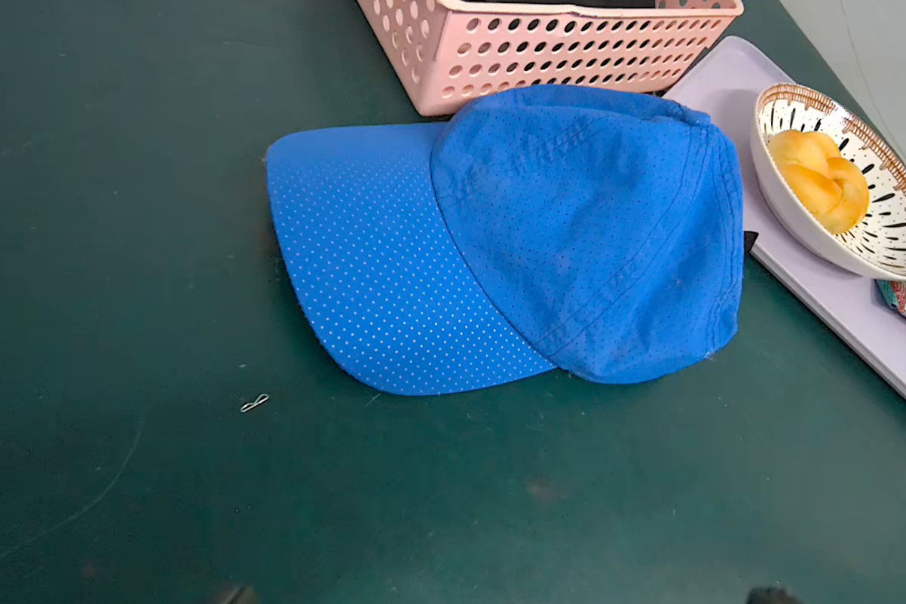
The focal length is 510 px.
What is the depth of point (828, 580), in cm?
29.9
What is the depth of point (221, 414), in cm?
21.8
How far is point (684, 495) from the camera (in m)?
0.29
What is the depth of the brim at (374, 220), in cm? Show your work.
Actual span ≈ 14.7 cm
Endpoints: (332, 128), (452, 392)
Span in the image = sqrt((452 - 332)^2 + (392 - 128)^2) = 290 px
Depth = focal length * actual span / span in the image = 510 * 14.7 / 290 = 25.9 cm
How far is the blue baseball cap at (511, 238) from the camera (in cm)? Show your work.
Actual span ≈ 23.1 cm
Endpoints: (282, 252), (742, 225)
Span in the image = sqrt((742 - 282)^2 + (252 - 225)^2) = 461 px
Depth = focal length * actual span / span in the image = 510 * 23.1 / 461 = 25.6 cm
